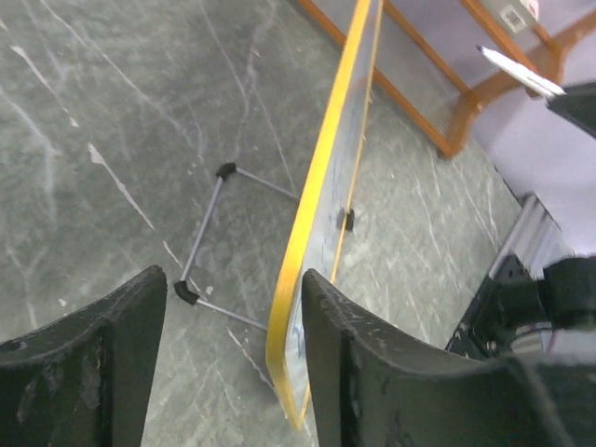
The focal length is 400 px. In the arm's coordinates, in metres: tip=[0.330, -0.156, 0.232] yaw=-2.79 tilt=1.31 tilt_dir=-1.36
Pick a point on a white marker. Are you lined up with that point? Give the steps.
White marker: pixel (536, 83)
Spot straight below the gripper: (118, 336)
Offset right in the picture ≈ 0.255 m
Offset up in the picture ≈ 0.187 m
Picture right, in the arm's axes = (cos(yaw), sin(yaw)) = (cos(-2.79), sin(-2.79)) = (-0.939, -0.344)
Picture up, in the arm's axes = (-sin(yaw), cos(yaw)) = (0.344, -0.939)
Move = offset right * picture right + offset up * picture up = 0.255 * (-0.939, -0.344) + 0.187 * (0.344, -0.939) = (-0.175, -0.263) m
Target = tip + move = (0.330, -0.156) + (-0.175, -0.263) = (0.155, -0.419) m
Distance to move = sqrt((-0.175)^2 + (-0.263)^2) = 0.316 m
Lined up (within 0.02 m)? 0.316 >= 0.02, so no
